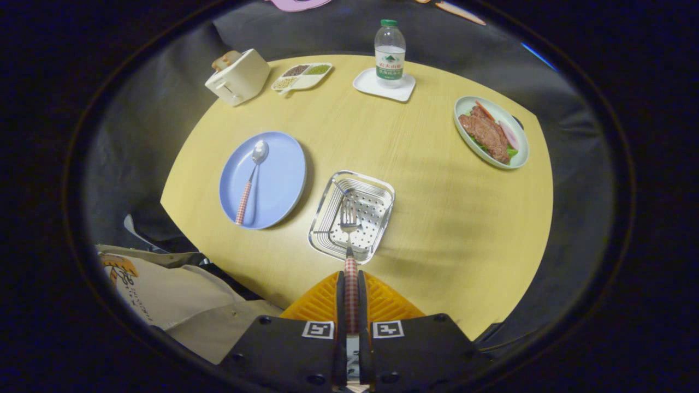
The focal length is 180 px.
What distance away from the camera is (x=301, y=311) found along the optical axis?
81mm

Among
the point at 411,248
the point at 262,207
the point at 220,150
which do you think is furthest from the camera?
the point at 220,150

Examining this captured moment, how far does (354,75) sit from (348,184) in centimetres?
36.6

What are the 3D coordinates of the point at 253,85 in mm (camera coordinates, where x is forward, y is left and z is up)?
(351, 298, 402)

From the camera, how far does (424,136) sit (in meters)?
0.307

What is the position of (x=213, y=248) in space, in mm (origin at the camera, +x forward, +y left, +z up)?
(335, 351, -130)

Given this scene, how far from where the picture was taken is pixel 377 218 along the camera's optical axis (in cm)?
28.6

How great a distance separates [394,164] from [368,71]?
33.6 cm

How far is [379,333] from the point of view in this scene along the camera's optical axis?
0.057m

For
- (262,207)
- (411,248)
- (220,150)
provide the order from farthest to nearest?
(220,150) → (262,207) → (411,248)

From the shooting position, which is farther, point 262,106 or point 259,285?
point 262,106

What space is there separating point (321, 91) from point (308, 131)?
0.487 ft

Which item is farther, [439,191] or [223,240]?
[223,240]

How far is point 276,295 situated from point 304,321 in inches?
12.11

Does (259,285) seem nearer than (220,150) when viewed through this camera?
Yes

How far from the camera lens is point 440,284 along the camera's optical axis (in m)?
0.260

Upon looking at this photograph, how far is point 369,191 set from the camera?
29.3 centimetres

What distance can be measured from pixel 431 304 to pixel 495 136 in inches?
15.40

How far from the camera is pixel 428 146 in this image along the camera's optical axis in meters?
0.302

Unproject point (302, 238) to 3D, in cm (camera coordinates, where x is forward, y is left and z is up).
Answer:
(31.0, 9.3, -7.2)

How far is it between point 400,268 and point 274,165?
0.325 metres

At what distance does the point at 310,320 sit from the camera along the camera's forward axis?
75 millimetres

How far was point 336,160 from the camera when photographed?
32.4 centimetres
